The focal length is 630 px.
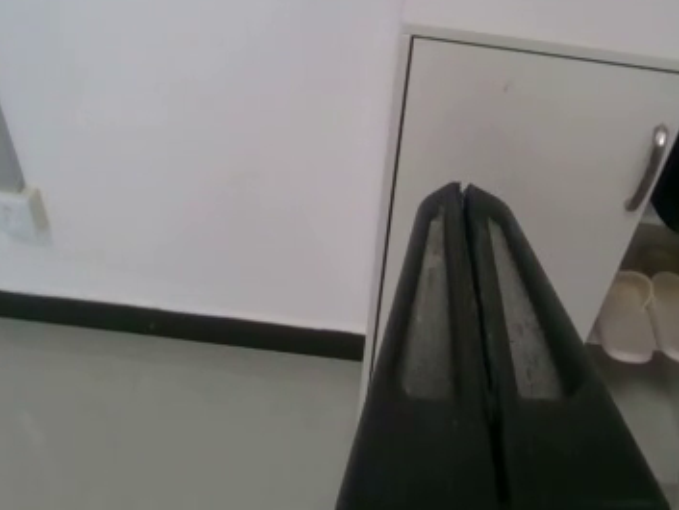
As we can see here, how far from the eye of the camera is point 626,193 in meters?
0.543

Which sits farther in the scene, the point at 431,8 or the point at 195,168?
the point at 195,168

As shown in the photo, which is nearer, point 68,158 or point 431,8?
point 431,8

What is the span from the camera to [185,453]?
1030mm

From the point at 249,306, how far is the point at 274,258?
0.125m

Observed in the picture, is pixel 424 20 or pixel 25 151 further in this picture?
pixel 25 151

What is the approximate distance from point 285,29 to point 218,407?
0.628 meters

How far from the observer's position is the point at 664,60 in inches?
18.03

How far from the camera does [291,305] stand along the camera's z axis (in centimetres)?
109.4

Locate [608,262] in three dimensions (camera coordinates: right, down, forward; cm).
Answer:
(26.6, 0.8, 59.8)

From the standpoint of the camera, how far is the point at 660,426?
92.5 cm

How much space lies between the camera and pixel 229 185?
943 millimetres

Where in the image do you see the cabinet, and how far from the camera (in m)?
[643,0], 0.554 m

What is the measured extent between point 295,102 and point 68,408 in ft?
2.093

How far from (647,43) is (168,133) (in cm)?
64.1

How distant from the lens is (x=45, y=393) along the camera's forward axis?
1103mm

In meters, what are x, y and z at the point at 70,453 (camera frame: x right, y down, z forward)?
(-0.409, 0.303, 1.029)

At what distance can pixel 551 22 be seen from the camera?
1.612 ft
